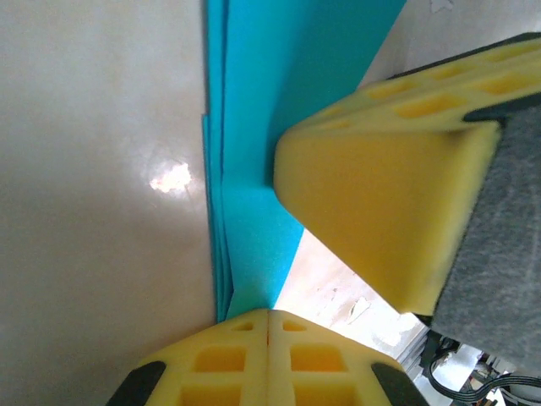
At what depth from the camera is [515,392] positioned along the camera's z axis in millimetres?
789

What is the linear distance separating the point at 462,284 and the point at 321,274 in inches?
2.41

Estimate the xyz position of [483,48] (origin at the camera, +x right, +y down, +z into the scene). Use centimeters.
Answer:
(5.4, -3.9, 8.1)

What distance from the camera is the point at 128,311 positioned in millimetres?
65

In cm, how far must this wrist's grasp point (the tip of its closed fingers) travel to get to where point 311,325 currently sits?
1.7

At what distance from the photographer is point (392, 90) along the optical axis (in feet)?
0.25

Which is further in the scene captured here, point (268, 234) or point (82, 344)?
point (268, 234)

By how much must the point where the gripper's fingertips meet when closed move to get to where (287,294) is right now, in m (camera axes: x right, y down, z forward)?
(0.006, -0.007, 0.007)

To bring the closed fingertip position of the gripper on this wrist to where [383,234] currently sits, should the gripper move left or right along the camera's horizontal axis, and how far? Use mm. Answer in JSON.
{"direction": "right", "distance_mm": 18}

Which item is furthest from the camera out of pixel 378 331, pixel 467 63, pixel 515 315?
pixel 378 331

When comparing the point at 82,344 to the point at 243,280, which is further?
the point at 243,280

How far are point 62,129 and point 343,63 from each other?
5.9cm

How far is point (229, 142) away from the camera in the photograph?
63 mm

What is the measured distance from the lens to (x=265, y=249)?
0.274ft

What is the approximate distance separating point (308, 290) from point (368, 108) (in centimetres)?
6.4

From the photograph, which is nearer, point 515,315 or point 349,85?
point 515,315

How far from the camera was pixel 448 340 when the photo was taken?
0.936 feet

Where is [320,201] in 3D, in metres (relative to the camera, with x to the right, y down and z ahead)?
(0.010, -0.001, 0.063)

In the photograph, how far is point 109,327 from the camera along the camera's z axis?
0.06 meters

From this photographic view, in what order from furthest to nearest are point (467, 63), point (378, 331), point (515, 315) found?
point (378, 331), point (467, 63), point (515, 315)

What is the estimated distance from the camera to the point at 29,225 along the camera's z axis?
0.154 feet

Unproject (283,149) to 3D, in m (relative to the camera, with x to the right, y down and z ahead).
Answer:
(0.004, -0.011, 0.067)

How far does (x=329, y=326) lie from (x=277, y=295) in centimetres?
4.8

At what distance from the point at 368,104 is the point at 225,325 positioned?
60mm

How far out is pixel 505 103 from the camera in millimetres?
43

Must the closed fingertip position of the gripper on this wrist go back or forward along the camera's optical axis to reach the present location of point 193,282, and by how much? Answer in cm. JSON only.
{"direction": "back", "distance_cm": 2.1}
